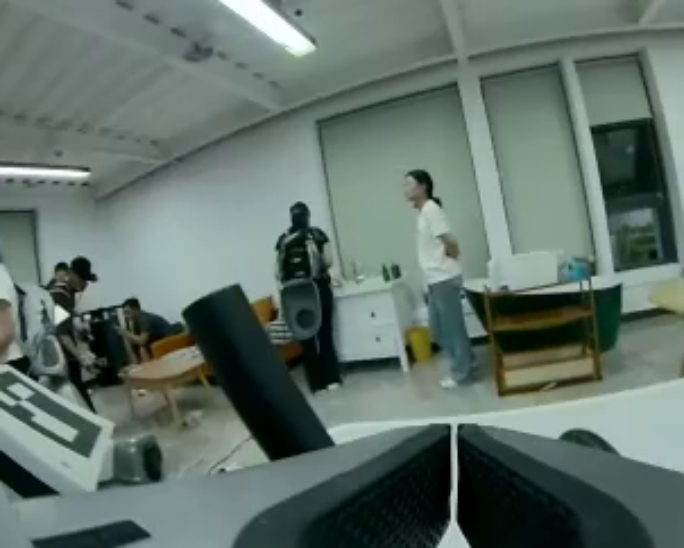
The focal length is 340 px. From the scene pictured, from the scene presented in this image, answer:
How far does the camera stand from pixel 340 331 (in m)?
3.028

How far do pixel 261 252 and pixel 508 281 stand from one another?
265.5cm

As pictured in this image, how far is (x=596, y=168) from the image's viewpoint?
88.94 inches

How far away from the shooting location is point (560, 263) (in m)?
1.751

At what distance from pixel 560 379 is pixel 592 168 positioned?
185.3 cm

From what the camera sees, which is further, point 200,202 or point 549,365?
point 200,202

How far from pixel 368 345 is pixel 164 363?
6.077 feet

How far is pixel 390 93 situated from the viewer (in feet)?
9.890

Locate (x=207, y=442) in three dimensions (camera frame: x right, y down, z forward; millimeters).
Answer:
(-968, 1127, 2320)

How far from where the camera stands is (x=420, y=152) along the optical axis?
118.68 inches

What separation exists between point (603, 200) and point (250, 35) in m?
3.227

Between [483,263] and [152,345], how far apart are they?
11.895 ft

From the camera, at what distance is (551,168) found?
8.301ft

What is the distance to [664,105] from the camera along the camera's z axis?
1.863 meters

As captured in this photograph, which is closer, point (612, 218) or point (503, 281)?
point (503, 281)

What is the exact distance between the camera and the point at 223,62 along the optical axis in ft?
8.595

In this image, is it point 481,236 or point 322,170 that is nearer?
point 481,236

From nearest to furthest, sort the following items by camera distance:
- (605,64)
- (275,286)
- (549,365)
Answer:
(549,365), (605,64), (275,286)

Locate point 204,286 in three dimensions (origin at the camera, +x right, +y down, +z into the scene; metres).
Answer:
(-1.616, 0.149, 4.194)

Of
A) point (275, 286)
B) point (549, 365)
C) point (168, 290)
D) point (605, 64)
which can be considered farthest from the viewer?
point (168, 290)

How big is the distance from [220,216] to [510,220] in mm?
3107

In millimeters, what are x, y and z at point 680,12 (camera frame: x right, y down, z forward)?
(2669, -2335, 1491)

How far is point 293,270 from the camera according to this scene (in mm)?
2846
